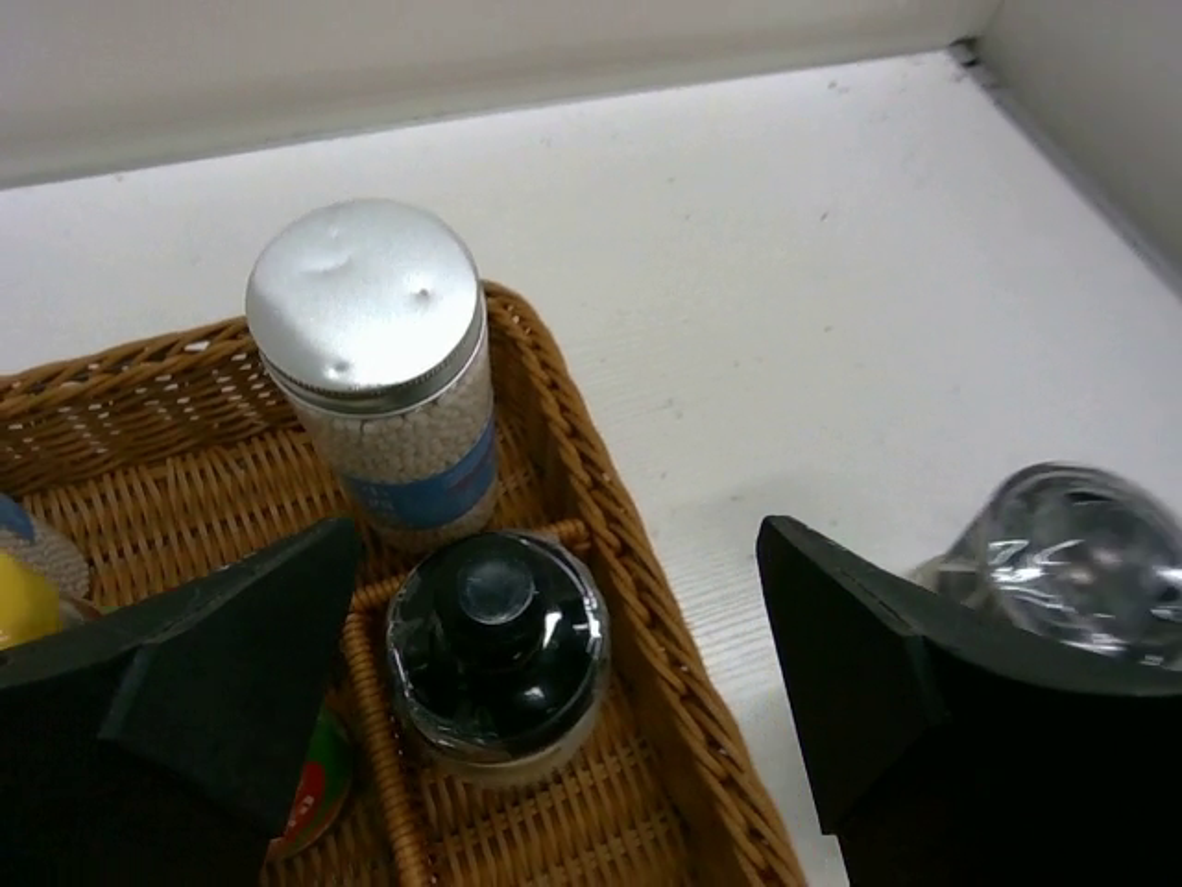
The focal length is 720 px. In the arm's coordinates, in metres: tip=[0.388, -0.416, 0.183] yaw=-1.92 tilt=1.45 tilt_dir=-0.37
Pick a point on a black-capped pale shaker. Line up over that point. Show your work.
Black-capped pale shaker: pixel (495, 647)
Spot straight below the gripper: (545, 580)
Gap right in the picture ~ -0.011 m
Gap up in the picture ~ -0.016 m
Picture right, in the arm's axes = (cos(yaw), sin(yaw)) = (cos(-1.92), sin(-1.92)) = (-0.342, -0.940)
Picture up, in the arm's axes = (-sin(yaw), cos(yaw)) = (0.940, -0.342)
Move = gap right * picture right + gap up * picture up = -0.011 * (-0.342, -0.940) + (-0.016) * (0.940, -0.342) = (-0.011, 0.016) m
Goal = tip + move = (0.388, -0.416) + (-0.011, 0.016) = (0.377, -0.400) m
Length of the move = sqrt((-0.011)**2 + 0.016**2) = 0.019 m
Already lined up (within 0.02 m)? 0.019 < 0.02, so yes
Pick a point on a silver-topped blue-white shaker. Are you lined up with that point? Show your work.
Silver-topped blue-white shaker: pixel (370, 361)
Spot straight below the gripper: (545, 580)
Gap right in the picture ~ -0.045 m
Gap up in the picture ~ 0.045 m
Picture right, in the arm's axes = (cos(yaw), sin(yaw)) = (cos(-1.92), sin(-1.92)) = (-0.342, -0.940)
Picture up, in the arm's axes = (-sin(yaw), cos(yaw)) = (0.940, -0.342)
Move = gap right * picture right + gap up * picture up = -0.045 * (-0.342, -0.940) + 0.045 * (0.940, -0.342) = (0.058, 0.027) m
Goal = tip + move = (0.388, -0.416) + (0.058, 0.027) = (0.446, -0.389) m
Length of the move = sqrt(0.058**2 + 0.027**2) = 0.064 m
Lined up (within 0.02 m)? 0.064 >= 0.02, so no
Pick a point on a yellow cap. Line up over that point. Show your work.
Yellow cap: pixel (28, 601)
Spot straight below the gripper: (545, 580)
Gap right in the picture ~ -0.079 m
Gap up in the picture ~ -0.029 m
Picture right, in the arm's axes = (cos(yaw), sin(yaw)) = (cos(-1.92), sin(-1.92)) = (-0.342, -0.940)
Picture up, in the arm's axes = (-sin(yaw), cos(yaw)) = (0.940, -0.342)
Move = gap right * picture right + gap up * picture up = -0.079 * (-0.342, -0.940) + (-0.029) * (0.940, -0.342) = (0.000, 0.084) m
Goal = tip + move = (0.388, -0.416) + (0.000, 0.084) = (0.388, -0.332) m
Length of the move = sqrt(0.000**2 + 0.084**2) = 0.084 m
Already lined up (within 0.02 m)? 0.084 >= 0.02, so no
